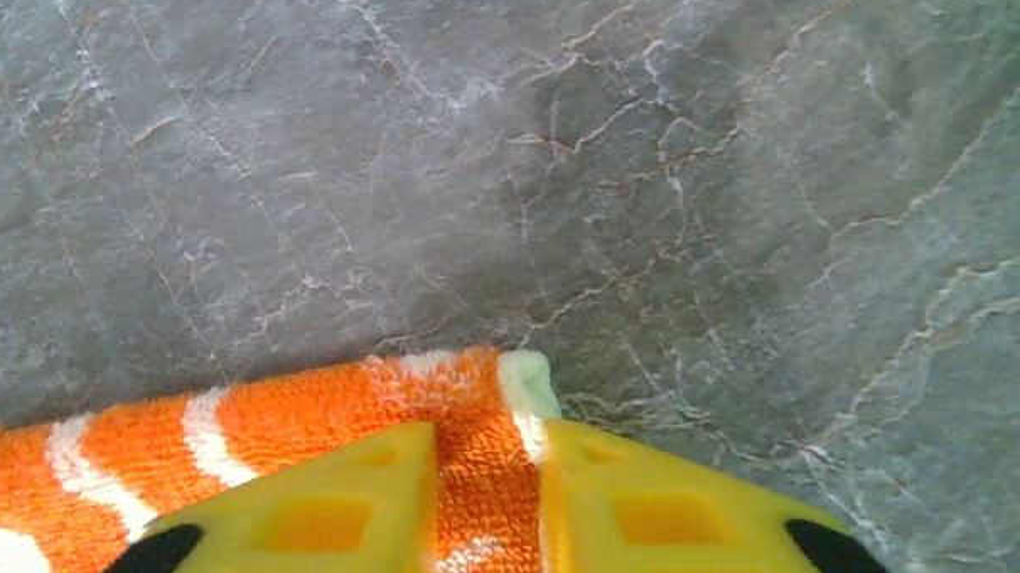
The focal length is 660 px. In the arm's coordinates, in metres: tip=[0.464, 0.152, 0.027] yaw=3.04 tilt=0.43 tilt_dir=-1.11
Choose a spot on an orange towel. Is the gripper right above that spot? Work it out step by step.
Orange towel: pixel (48, 503)
Going straight down, the gripper lands at: (490, 451)
Offset right in the image ≈ -0.073 m
Offset up in the image ≈ -0.014 m
Image right, in the arm's axes = (cos(yaw), sin(yaw)) = (cos(3.04), sin(3.04)) = (-0.995, 0.101)
Image up, in the arm's axes = (-sin(yaw), cos(yaw)) = (-0.101, -0.995)
Move = offset right × image right + offset up × image up = -0.073 × (-0.995, 0.101) + (-0.014) × (-0.101, -0.995) = (0.074, 0.007) m
Target = tip + move = (0.464, 0.152) + (0.074, 0.007) = (0.538, 0.159) m
Distance to move = √(0.074² + 0.007²) = 0.074 m
Lined up (within 0.02 m)? 0.074 ≥ 0.02, so no
